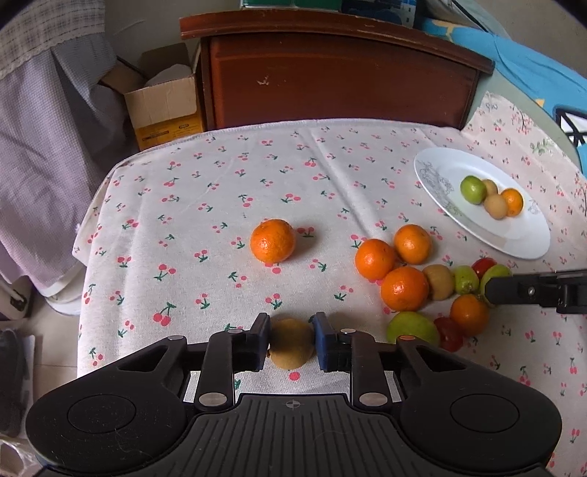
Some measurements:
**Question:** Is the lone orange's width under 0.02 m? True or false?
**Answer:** False.

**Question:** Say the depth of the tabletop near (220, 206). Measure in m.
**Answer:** 0.240 m.

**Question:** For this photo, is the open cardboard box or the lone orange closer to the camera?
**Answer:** The lone orange.

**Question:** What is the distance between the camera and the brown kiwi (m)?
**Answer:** 0.132 m.

